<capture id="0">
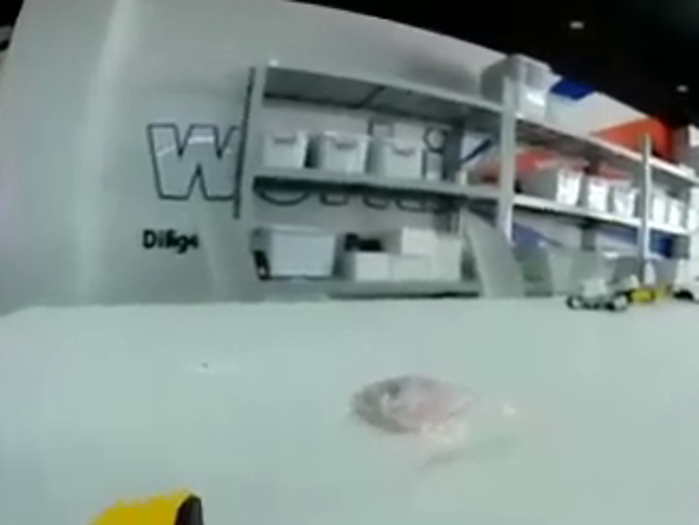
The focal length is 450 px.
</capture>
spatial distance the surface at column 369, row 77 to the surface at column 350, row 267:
1.1 metres
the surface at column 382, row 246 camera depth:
2.9 metres
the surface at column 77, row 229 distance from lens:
2.4 metres
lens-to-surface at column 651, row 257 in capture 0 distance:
3.5 metres
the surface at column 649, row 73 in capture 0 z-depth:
3.4 metres
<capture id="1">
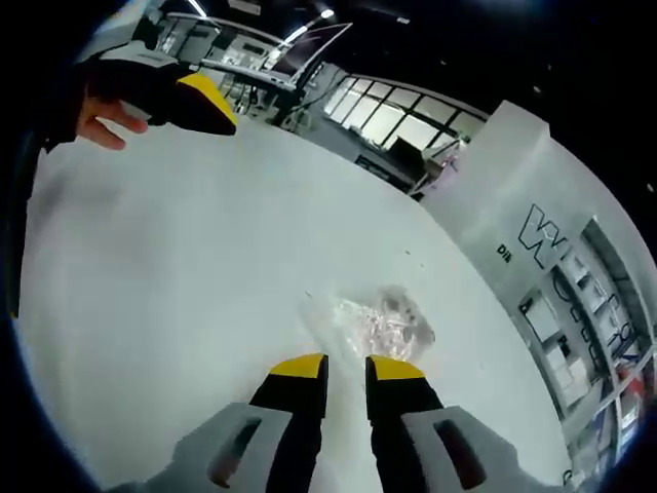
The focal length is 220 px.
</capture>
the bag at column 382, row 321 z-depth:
0.2 metres
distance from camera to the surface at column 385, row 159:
2.3 metres
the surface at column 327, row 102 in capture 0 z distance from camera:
3.0 metres
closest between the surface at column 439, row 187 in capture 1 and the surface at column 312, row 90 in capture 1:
the surface at column 439, row 187 in capture 1
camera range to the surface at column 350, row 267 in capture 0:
2.7 metres
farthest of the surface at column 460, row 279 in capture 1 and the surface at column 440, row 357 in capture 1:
the surface at column 460, row 279 in capture 1
